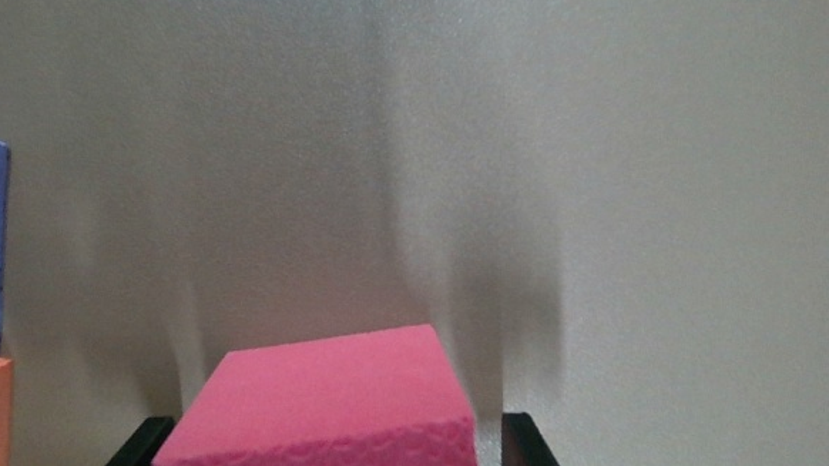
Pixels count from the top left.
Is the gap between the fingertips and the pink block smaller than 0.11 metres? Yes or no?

yes

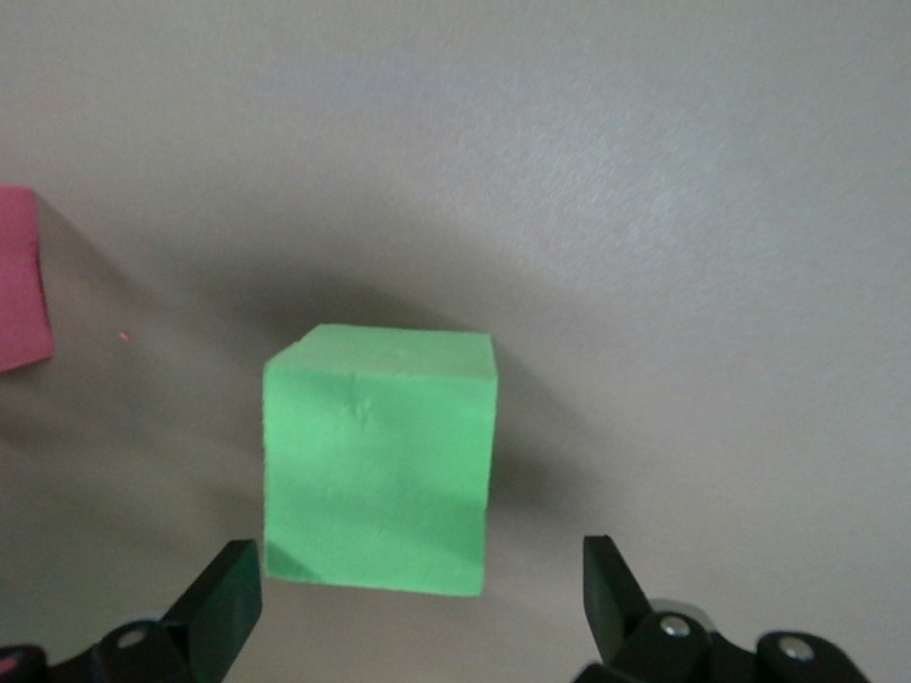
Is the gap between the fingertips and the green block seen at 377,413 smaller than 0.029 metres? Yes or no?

no

